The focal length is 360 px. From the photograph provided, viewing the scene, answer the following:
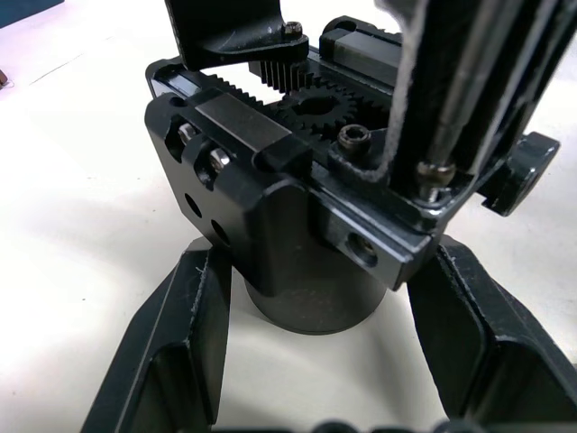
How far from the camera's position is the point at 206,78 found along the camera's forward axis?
0.08m

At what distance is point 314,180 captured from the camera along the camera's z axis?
0.06 meters

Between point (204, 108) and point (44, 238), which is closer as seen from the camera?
point (204, 108)

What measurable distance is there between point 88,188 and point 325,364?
0.12 meters

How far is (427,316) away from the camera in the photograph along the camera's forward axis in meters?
0.07

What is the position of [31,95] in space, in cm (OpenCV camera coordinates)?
(-15.8, -7.4, 21.7)

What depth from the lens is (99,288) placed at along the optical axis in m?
0.11

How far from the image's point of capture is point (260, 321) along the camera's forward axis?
4.01 inches

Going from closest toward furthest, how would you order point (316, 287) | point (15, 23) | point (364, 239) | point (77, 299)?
point (364, 239) < point (316, 287) < point (77, 299) < point (15, 23)

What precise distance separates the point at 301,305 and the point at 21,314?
0.09 meters

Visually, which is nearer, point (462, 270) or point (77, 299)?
point (462, 270)

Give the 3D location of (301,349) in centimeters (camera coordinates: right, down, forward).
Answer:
(0.4, 3.7, 9.7)

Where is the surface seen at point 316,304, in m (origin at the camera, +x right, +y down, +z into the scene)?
(0.007, 0.021, 0.083)

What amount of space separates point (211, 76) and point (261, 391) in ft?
0.26

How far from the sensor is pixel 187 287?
0.220ft

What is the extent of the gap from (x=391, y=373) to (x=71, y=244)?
114 millimetres

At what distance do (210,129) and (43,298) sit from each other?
0.09 m

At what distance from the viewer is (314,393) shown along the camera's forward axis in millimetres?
90

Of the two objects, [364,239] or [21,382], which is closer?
[364,239]

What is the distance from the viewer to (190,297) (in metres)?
0.07

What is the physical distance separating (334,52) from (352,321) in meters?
0.07

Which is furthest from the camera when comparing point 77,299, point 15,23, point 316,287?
point 15,23

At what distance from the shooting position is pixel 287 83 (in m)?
0.09
